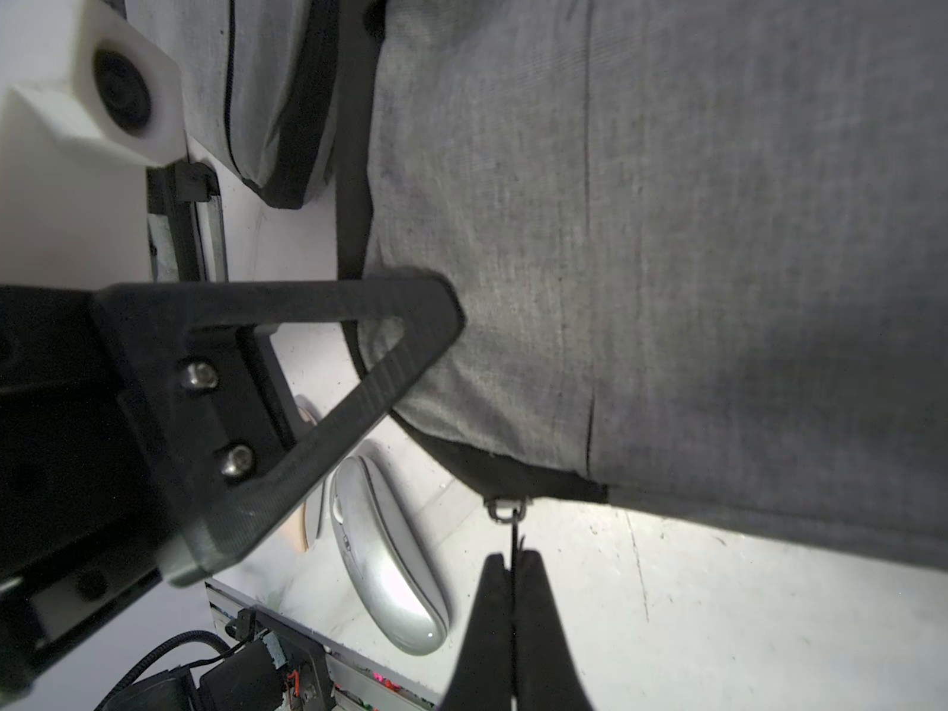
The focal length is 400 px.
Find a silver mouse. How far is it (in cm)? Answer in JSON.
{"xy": [385, 566], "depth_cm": 21.2}
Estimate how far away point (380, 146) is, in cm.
12.1
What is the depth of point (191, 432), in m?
0.098
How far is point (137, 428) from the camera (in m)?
0.095
